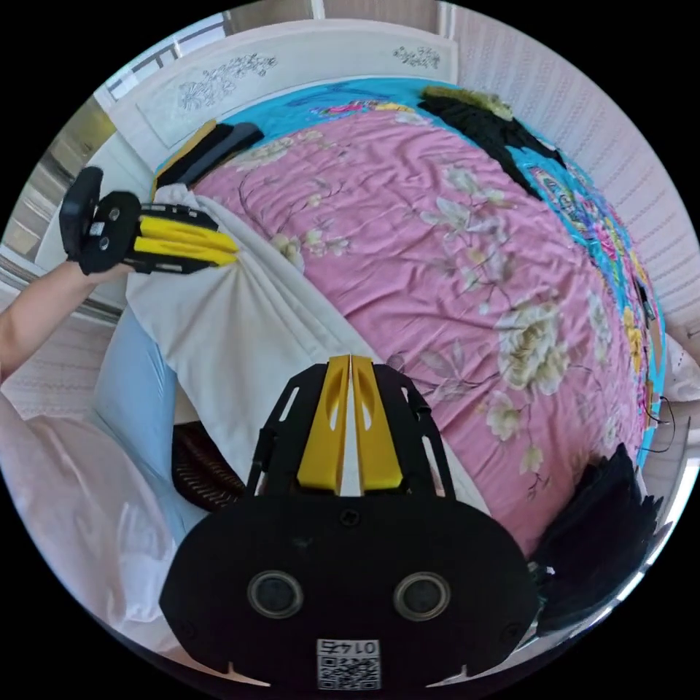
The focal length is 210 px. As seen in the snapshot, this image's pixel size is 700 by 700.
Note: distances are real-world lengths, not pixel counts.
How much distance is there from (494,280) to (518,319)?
0.072 m

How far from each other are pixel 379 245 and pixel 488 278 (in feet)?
0.589

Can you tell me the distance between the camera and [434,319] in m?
0.261

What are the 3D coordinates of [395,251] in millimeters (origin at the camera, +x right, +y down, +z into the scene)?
(70, -157, 276)

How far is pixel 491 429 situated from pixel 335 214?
15.60 inches

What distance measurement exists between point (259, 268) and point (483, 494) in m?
0.451

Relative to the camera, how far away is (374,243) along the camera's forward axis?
0.278m

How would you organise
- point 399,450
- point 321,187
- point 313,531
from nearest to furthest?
point 313,531
point 399,450
point 321,187

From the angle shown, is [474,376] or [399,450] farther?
[474,376]

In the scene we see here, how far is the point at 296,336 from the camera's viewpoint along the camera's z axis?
25.5cm

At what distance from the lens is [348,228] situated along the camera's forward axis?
0.281 meters

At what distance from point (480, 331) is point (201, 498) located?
58.2 cm

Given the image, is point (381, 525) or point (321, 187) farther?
point (321, 187)

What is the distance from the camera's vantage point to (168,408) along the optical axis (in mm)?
330

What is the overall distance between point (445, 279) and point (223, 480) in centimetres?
56.7

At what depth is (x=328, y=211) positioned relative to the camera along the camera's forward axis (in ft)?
0.941

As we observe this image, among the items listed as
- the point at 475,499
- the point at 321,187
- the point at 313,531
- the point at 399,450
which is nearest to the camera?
the point at 313,531

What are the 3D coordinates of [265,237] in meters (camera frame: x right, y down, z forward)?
(-0.132, -0.193, 0.285)

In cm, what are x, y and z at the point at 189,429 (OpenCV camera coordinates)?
(-39.9, 18.1, 41.0)

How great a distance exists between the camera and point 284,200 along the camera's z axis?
11.59 inches

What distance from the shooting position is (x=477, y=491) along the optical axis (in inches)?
8.62

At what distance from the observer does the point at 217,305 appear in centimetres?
26.3

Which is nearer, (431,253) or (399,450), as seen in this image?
(399,450)
